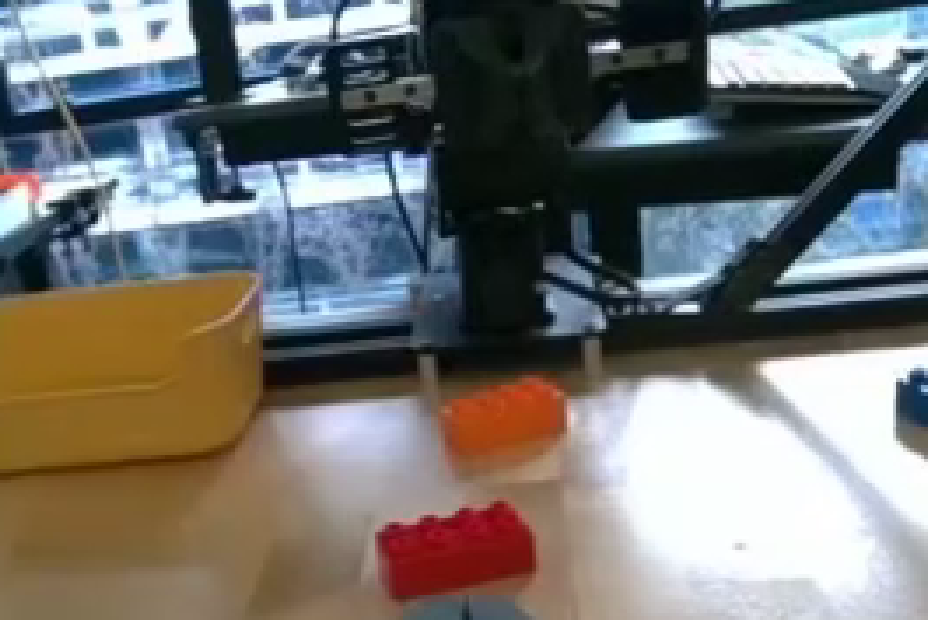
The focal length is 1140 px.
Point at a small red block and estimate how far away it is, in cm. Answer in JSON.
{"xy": [460, 551], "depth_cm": 49.4}
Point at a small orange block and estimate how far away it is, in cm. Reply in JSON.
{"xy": [506, 418], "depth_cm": 63.3}
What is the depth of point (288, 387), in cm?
78.6
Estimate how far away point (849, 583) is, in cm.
45.4
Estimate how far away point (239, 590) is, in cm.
52.4
